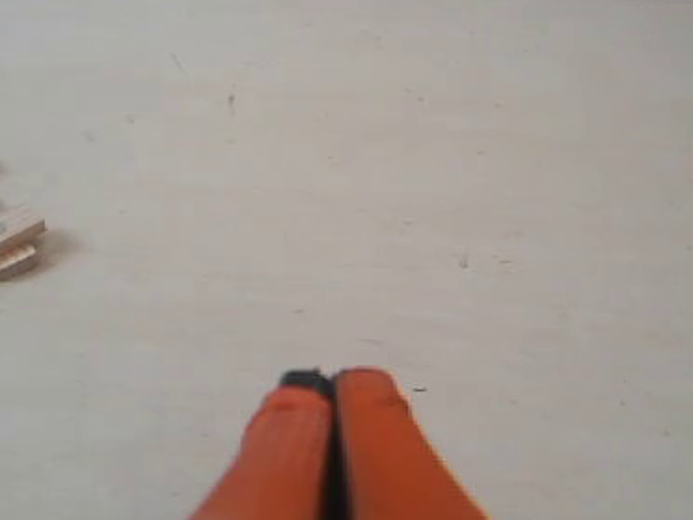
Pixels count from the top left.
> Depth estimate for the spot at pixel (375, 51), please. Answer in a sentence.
The distance from the camera to the spot at pixel (375, 51) is 0.575 meters.
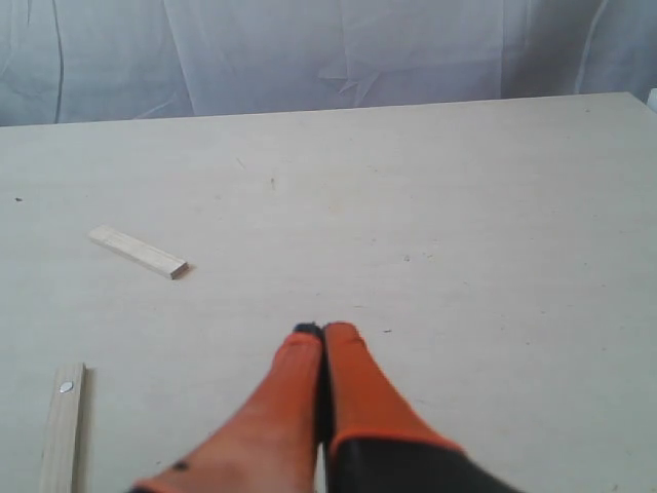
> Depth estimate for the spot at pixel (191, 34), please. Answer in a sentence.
The distance from the camera to the spot at pixel (191, 34) is 0.737 meters.
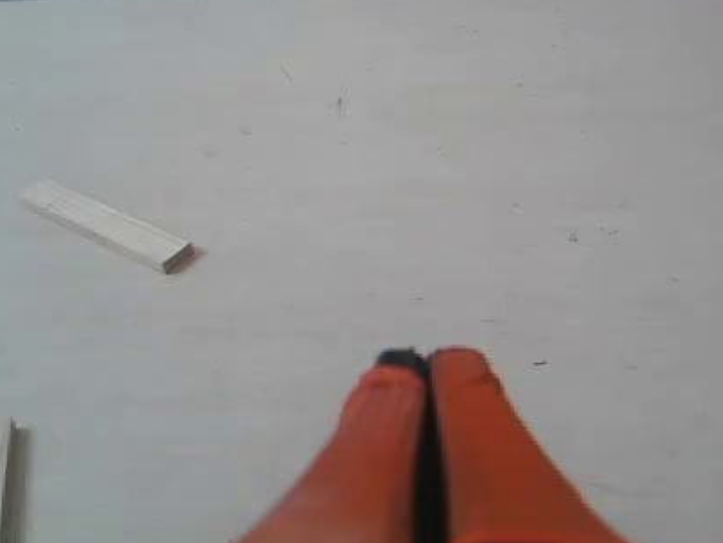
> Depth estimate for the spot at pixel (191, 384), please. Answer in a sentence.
The distance from the camera to the spot at pixel (191, 384) is 0.367 meters.
